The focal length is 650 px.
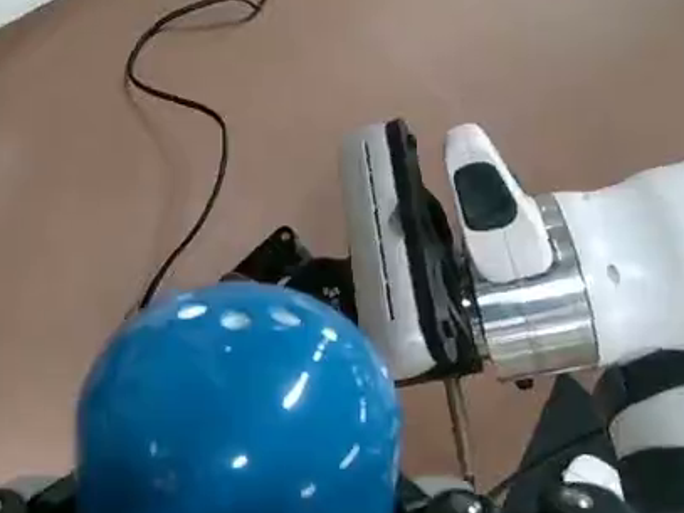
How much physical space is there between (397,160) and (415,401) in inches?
10.95

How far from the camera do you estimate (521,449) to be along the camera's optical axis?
547 millimetres

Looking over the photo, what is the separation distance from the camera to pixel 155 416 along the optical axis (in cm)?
10.1

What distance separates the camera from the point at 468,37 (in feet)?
2.435

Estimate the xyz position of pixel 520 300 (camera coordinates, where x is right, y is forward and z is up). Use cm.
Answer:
(7.8, 29.7, -1.9)

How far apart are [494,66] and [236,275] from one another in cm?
47.5

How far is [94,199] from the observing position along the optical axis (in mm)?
449

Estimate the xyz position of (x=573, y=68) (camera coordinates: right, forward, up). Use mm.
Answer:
(288, 824, 235)

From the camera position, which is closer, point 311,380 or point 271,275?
point 311,380

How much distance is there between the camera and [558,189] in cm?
70.8

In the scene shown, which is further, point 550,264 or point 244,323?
point 550,264

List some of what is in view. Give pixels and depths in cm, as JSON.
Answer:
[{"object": "blue lampshade", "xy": [237, 424], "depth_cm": 10.0}]

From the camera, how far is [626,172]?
2.571ft

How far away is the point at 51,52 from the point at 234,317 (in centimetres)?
45.2

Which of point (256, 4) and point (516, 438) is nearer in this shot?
point (516, 438)

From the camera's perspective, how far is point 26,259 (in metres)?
0.410

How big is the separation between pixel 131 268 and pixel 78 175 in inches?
3.09

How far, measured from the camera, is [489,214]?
0.953 ft
